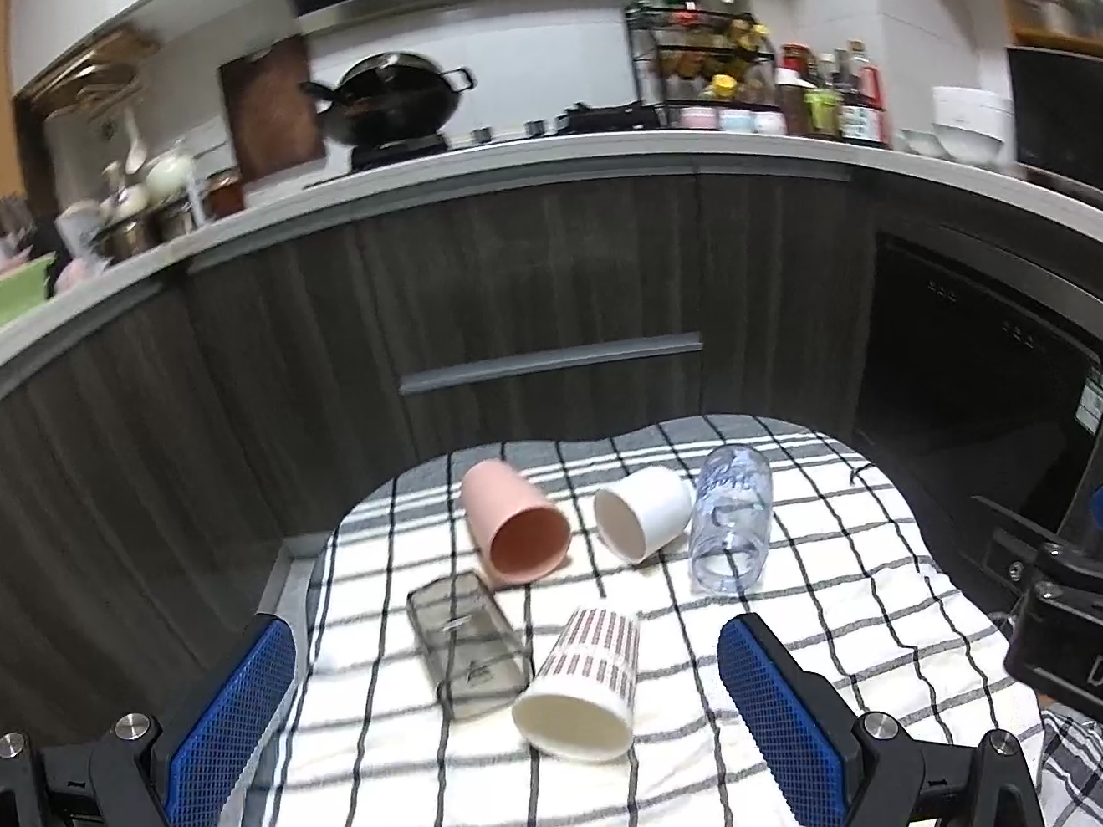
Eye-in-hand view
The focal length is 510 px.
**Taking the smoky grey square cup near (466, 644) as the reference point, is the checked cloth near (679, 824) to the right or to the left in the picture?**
Right

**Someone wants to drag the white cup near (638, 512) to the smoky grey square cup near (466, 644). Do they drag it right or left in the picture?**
Left

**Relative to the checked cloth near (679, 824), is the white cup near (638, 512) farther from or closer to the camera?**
Farther

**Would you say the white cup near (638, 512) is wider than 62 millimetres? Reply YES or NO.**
YES

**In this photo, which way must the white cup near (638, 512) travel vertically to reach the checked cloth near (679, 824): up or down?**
Down

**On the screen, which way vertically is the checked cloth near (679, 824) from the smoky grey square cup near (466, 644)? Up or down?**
Down

